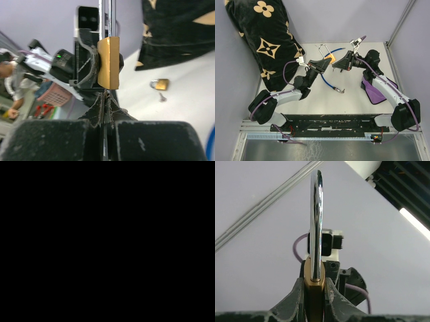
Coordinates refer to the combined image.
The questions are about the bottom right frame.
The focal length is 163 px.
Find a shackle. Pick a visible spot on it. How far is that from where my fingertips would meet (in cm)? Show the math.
Where the fingertips would meet: pixel (315, 281), depth ≈ 14.9 cm
Shackle: pixel (315, 223), depth ≈ 10.0 cm
Ahead = object depth − fingertip depth = 10.0 − 14.9 = -4.9 cm
Right of the fingertips ≈ 0.1 cm
Down from the fingertips ≈ -4.2 cm
Distance = √(ahead² + right² + down²) = √((-4.9)² + 0.1² + (-4.2)²) = 6.5 cm
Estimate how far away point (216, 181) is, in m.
0.54
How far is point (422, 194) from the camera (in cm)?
197.6
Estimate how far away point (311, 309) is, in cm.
11.3
